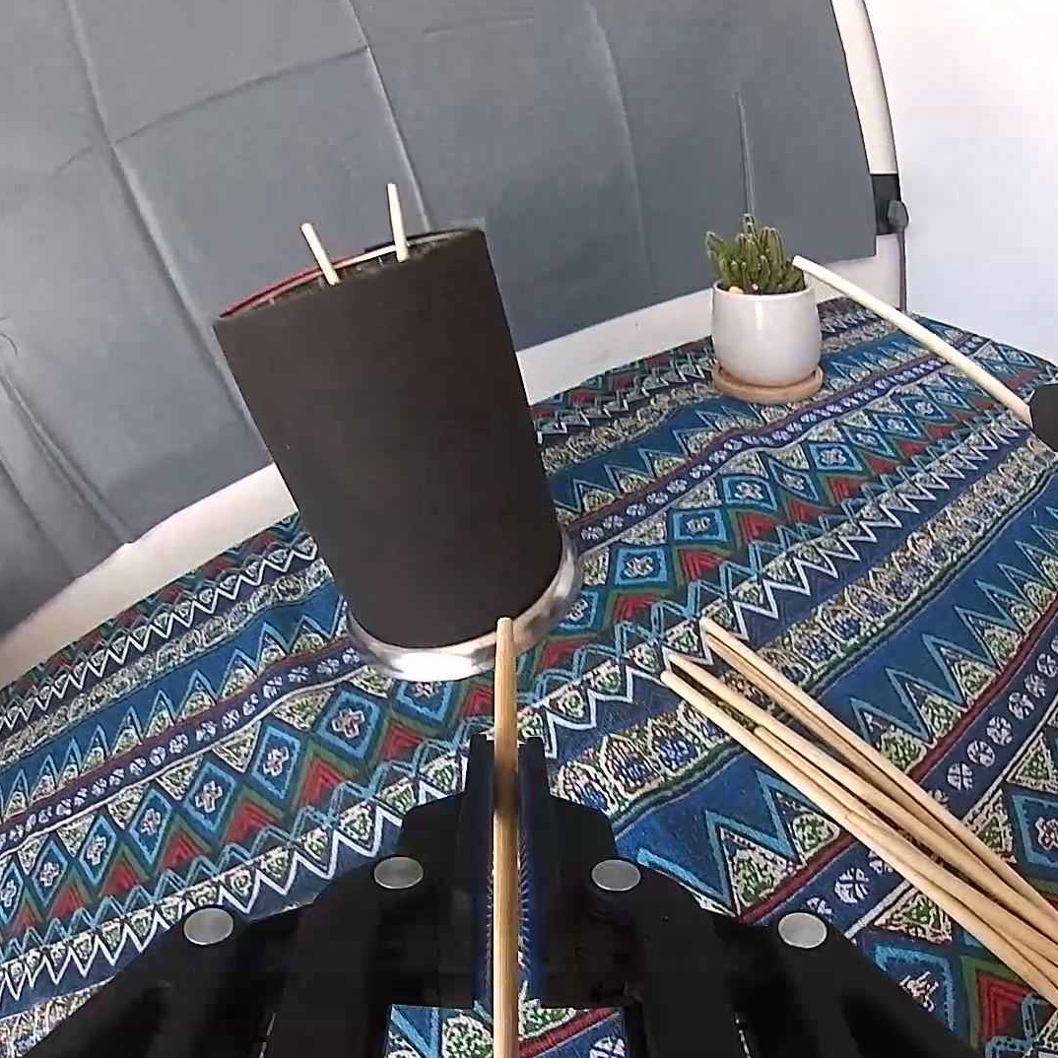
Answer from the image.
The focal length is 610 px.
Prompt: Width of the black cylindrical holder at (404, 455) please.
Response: My estimate is 95 millimetres.

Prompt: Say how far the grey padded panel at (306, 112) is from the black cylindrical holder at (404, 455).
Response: About 359 millimetres.

